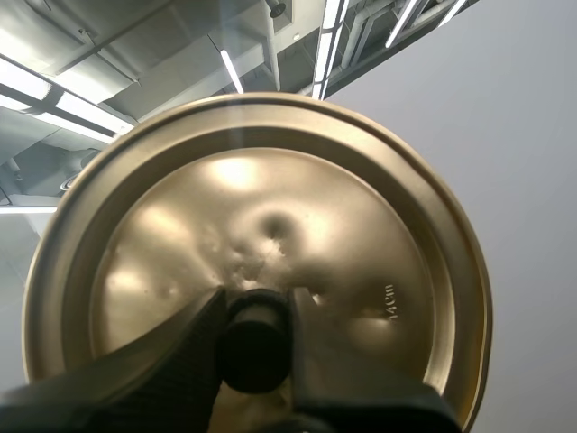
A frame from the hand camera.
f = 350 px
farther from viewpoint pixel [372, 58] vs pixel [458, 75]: pixel [372, 58]
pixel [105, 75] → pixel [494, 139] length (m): 2.47
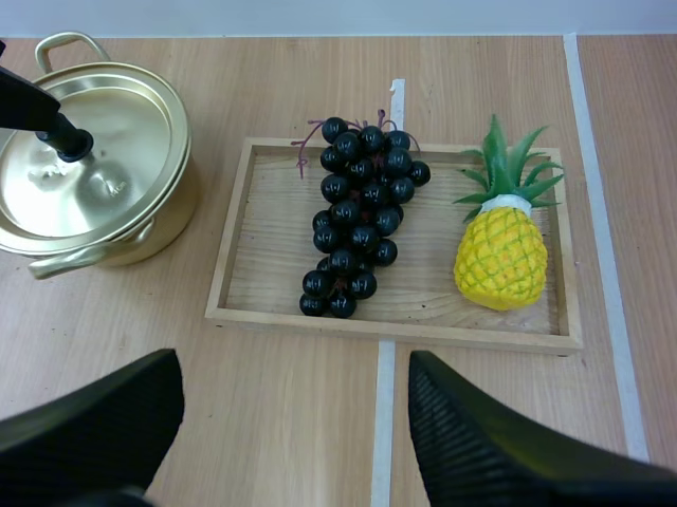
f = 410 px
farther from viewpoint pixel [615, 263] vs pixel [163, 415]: pixel [615, 263]
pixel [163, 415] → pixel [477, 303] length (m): 0.24
